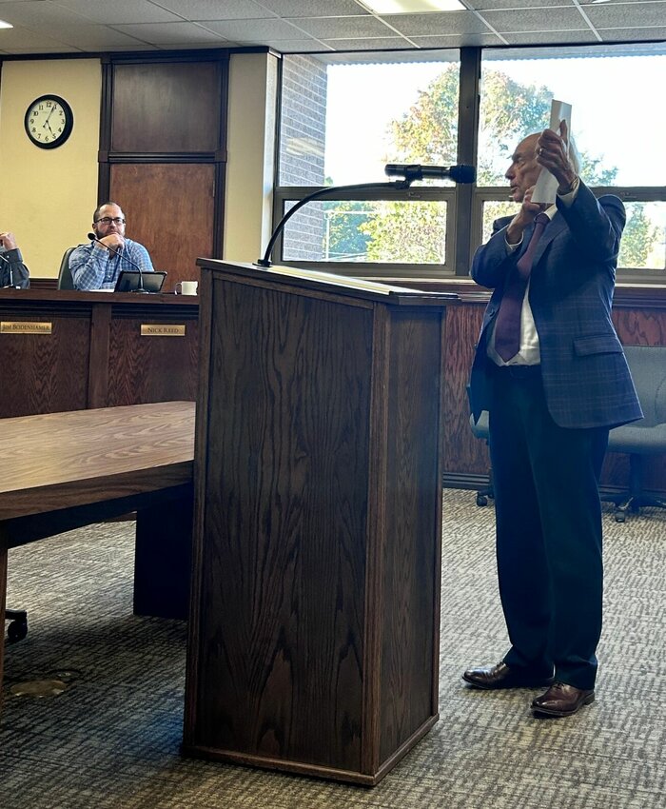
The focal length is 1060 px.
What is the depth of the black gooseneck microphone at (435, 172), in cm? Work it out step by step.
Edge pixels: (385, 173), (475, 175)
Actual size across the view ≈ 20.1 cm
Size in the image = √((475 - 385)² + (175 - 173)²) = 90 px
Depth = focal length × actual size / size in the image = 1060 × 20.1 / 90 = 236.7 cm
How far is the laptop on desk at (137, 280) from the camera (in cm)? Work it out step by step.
Edge pixels: (116, 281), (164, 283)
Actual size across the view ≈ 23.3 cm
Size in the image = √((164 - 116)² + (283 - 281)²) = 48 px
Depth = focal length × actual size / size in the image = 1060 × 23.3 / 48 = 514.5 cm
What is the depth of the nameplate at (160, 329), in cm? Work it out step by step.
Edge pixels: (140, 330), (185, 330)
Actual size across the view ≈ 21.2 cm
Size in the image = 185 - 140 = 45 px
Depth = focal length × actual size / size in the image = 1060 × 21.2 / 45 = 499.4 cm
